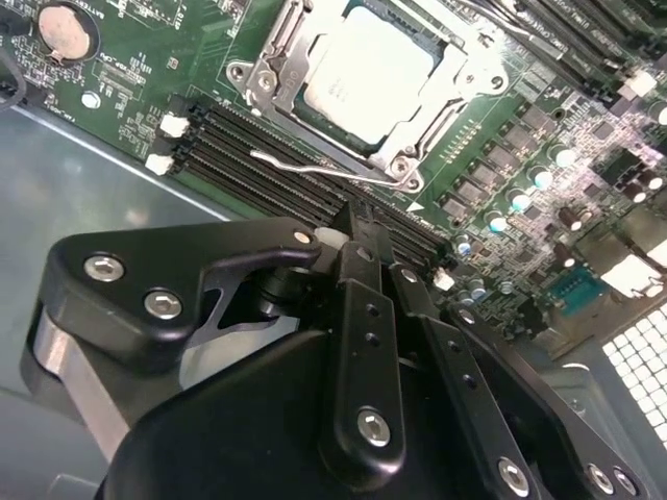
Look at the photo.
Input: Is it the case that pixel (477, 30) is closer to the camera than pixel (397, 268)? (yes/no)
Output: No
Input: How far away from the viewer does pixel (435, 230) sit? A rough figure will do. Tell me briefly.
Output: I'd estimate 213mm.
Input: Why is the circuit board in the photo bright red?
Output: The circuit board is green, not red.
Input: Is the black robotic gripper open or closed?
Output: The gripper appears to be closed, with its fingertips brought together.
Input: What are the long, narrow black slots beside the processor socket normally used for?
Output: Holding memory modules
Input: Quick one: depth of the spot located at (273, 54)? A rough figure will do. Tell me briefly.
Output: That's 165mm.
